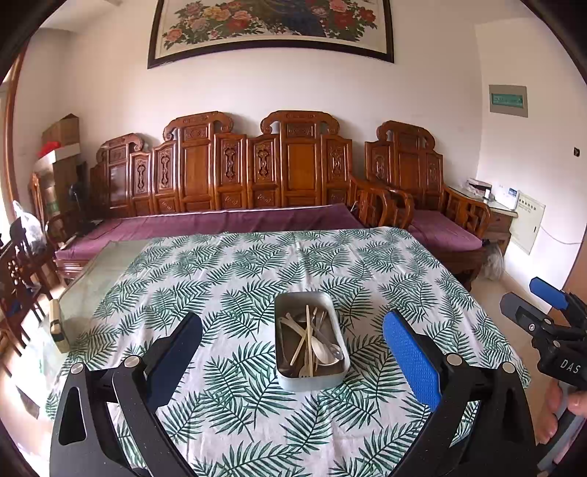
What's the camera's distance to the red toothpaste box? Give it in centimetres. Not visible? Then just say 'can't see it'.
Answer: can't see it
How much is the distance from the carved wooden sofa at (228, 172) to pixel (376, 308)? Give it in centimetres. Not visible? Then just say 'can't see it'.
Answer: 126 cm
Where in the image do you see the leaf-print cloth, and how far from the camera (in centimetres)? Not visible? Then just say 'can't see it'.
Answer: (234, 271), 64 cm
How far is the armchair from where the picture was taken? Give it in centimetres. Not visible? Then just say 'can't see it'.
Answer: 146 cm
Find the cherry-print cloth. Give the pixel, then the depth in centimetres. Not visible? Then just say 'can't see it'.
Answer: can't see it
